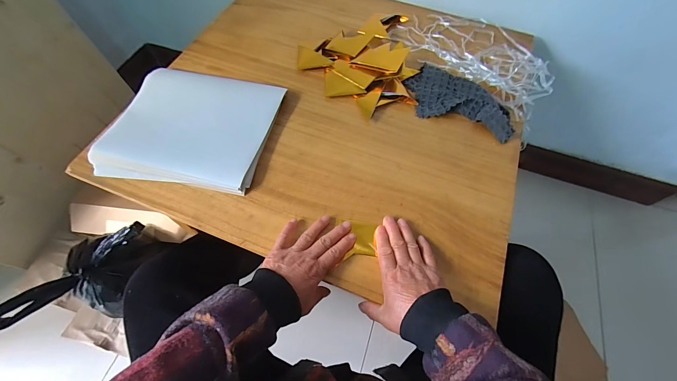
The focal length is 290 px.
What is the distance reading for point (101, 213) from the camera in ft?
2.65

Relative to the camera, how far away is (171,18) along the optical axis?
43.65 inches

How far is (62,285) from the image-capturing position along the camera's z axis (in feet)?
2.12

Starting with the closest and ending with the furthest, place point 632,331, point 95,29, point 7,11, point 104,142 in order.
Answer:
point 104,142
point 7,11
point 95,29
point 632,331

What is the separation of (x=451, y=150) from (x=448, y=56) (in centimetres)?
21.9

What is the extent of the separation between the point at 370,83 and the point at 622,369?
59.99 inches

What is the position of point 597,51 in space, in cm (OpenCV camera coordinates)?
(70.3, -37.6, 79.5)

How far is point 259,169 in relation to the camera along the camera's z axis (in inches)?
18.68

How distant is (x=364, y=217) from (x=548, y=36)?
2.854 feet

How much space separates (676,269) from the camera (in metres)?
1.02

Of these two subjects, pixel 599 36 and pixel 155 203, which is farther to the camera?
pixel 599 36

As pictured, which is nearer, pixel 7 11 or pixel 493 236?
pixel 493 236

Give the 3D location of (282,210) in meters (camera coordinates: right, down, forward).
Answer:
(-0.084, 0.030, 0.441)

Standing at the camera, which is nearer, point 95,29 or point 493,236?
point 493,236

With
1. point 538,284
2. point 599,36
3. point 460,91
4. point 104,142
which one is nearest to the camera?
point 538,284

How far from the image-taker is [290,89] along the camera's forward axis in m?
0.56

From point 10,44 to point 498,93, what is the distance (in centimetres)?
111.1

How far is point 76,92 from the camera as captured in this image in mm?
850

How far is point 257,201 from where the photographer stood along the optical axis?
1.465 feet

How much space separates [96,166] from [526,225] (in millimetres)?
1267

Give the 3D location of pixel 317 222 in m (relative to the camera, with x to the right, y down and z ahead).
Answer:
(-0.030, 0.046, 0.417)

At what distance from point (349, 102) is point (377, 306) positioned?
0.35 meters

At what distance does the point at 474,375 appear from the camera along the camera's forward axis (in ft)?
0.88
